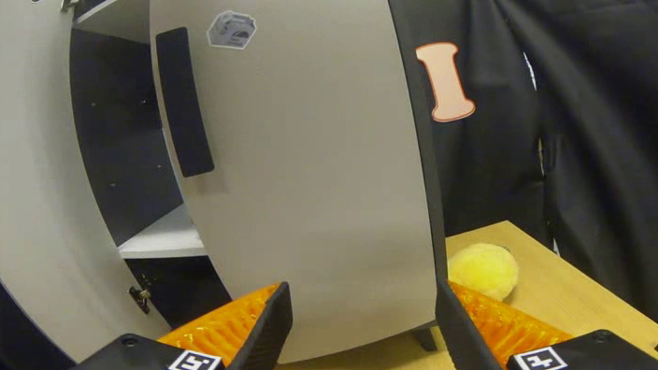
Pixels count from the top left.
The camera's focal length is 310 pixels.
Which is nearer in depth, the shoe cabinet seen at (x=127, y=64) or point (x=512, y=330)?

That would be point (x=512, y=330).

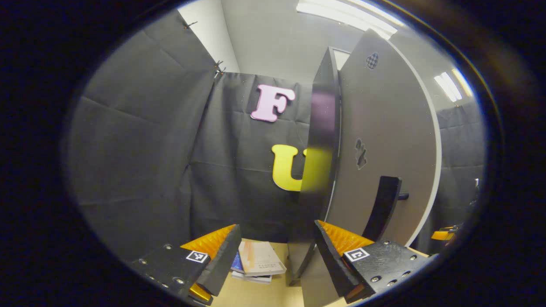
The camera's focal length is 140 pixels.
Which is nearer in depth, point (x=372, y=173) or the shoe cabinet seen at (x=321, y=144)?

That would be point (x=372, y=173).

